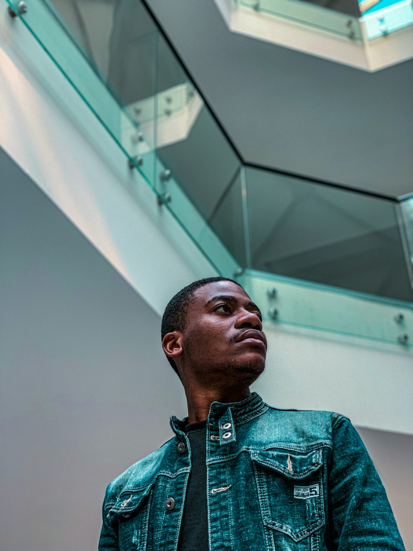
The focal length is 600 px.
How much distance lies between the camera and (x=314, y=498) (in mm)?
1198

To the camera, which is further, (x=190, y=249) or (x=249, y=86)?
(x=249, y=86)

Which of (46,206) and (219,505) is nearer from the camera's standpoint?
(219,505)

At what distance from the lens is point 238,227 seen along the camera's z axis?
3760 millimetres

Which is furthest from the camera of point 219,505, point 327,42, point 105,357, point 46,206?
point 327,42

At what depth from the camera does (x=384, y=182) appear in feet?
22.6

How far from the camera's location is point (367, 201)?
444 centimetres

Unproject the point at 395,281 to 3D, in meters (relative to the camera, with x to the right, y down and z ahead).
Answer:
(1.35, 0.04, 4.28)

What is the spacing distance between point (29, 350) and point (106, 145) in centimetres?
98

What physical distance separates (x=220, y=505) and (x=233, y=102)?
5444mm

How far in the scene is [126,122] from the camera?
2.83 meters

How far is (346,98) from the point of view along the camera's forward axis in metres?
6.10

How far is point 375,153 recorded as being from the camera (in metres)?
6.66

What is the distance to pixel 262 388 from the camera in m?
3.29

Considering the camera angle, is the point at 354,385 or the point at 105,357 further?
the point at 354,385

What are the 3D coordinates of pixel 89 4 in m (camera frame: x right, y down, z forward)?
(-0.59, -1.36, 3.00)

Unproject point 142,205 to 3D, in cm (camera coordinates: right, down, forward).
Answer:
(-31, -34, 286)

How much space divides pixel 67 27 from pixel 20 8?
1.00 ft

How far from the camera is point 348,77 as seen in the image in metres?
5.89

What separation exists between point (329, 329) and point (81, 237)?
1861 millimetres

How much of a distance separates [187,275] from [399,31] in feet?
13.5

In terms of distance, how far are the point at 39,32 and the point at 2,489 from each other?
81.7 inches

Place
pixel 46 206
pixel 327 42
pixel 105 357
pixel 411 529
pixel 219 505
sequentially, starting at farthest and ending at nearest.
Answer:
pixel 327 42 → pixel 411 529 → pixel 105 357 → pixel 46 206 → pixel 219 505
